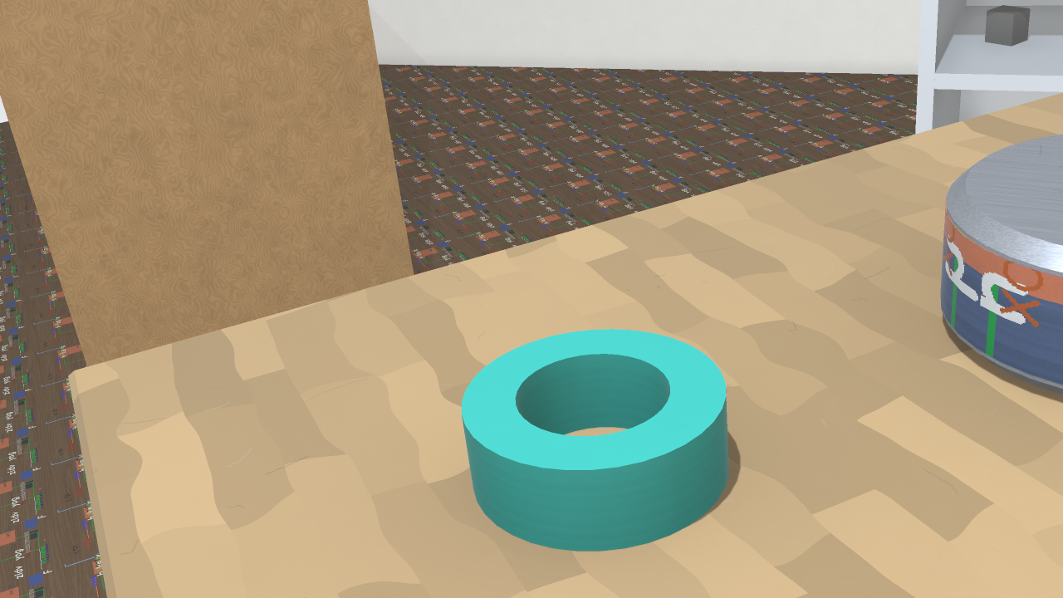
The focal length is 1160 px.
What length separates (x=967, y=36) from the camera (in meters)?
1.35

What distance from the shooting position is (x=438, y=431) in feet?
0.88

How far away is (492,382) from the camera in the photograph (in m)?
0.25

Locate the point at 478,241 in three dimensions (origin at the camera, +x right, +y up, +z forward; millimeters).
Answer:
(-123, 134, 2703)

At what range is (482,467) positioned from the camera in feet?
0.76

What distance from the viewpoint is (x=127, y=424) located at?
28.6cm

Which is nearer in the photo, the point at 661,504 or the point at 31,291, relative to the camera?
the point at 661,504

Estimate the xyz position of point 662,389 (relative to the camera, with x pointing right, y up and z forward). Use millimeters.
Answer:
(28, -19, 246)

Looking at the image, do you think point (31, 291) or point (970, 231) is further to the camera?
point (31, 291)

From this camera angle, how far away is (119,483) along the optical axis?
0.26 meters

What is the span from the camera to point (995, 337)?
0.26m

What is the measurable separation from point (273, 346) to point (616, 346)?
106 mm

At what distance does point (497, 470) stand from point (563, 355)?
1.50 inches

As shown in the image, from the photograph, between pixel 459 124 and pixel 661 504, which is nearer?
pixel 661 504

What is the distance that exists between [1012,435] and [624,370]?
82 millimetres

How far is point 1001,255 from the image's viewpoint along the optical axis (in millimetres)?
250

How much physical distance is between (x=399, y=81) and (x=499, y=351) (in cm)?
380.8

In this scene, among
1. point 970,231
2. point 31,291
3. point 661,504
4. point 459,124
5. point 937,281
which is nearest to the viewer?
point 661,504

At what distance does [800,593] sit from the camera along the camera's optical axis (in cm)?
20.7

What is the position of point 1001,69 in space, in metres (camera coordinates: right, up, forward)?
(0.497, 0.243, 1.228)

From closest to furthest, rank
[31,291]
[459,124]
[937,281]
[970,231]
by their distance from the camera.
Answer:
[970,231] → [937,281] → [31,291] → [459,124]

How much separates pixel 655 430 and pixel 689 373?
0.87 inches
